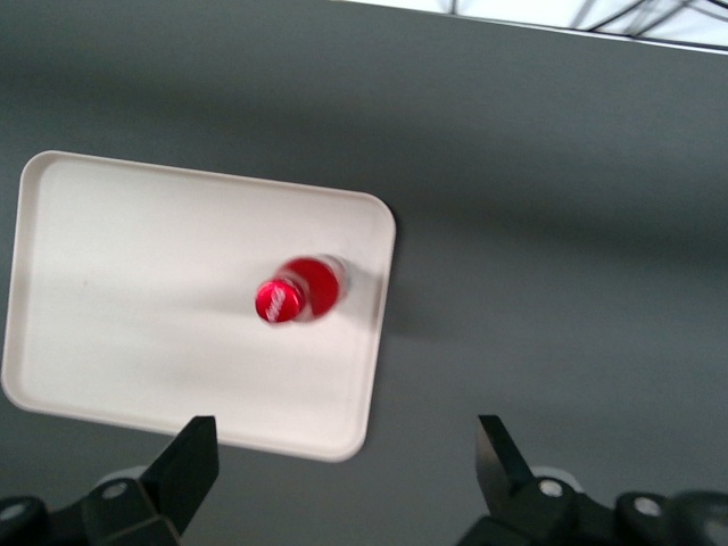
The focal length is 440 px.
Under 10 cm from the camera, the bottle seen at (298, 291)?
No.
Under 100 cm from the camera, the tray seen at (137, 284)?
Yes.
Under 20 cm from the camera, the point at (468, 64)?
No.
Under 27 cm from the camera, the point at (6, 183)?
No.
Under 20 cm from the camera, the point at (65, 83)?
No.
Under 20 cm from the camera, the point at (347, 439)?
No.
